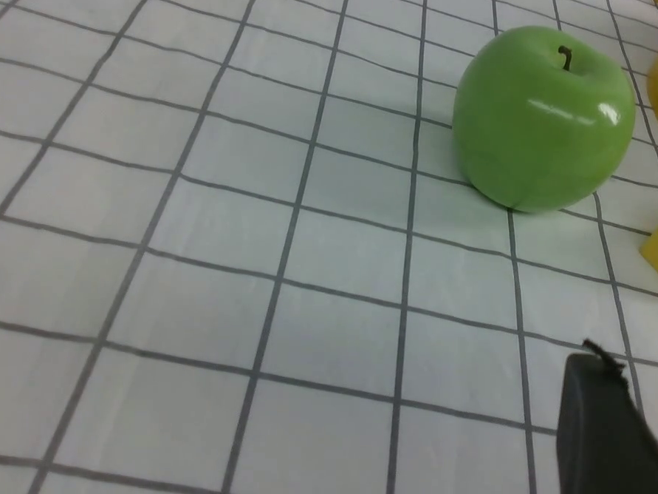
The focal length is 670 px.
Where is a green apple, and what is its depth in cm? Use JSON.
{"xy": [543, 106], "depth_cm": 26.4}
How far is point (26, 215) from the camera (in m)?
0.23
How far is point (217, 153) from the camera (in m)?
0.28
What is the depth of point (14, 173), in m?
0.24
